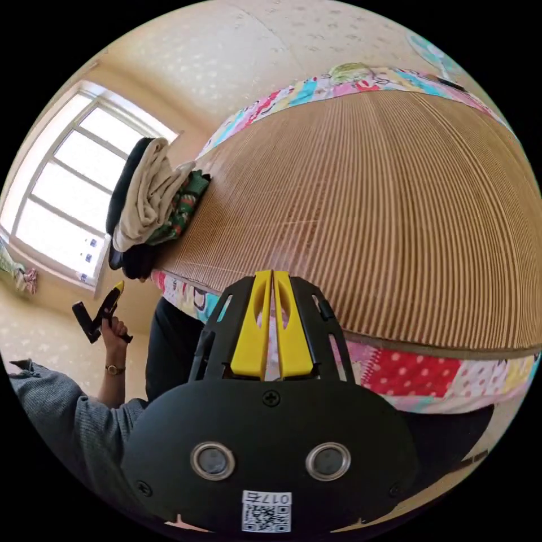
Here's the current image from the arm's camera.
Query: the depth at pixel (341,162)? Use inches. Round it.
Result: Looks like 8in.
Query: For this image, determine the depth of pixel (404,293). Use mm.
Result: Pixel (404,293) sits about 122mm away.
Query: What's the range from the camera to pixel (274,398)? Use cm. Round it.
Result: Pixel (274,398) sits about 5cm away.
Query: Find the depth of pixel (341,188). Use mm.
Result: Estimated at 200mm.
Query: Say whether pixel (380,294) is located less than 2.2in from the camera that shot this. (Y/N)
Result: N
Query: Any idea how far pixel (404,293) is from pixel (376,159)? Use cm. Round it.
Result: ~21cm
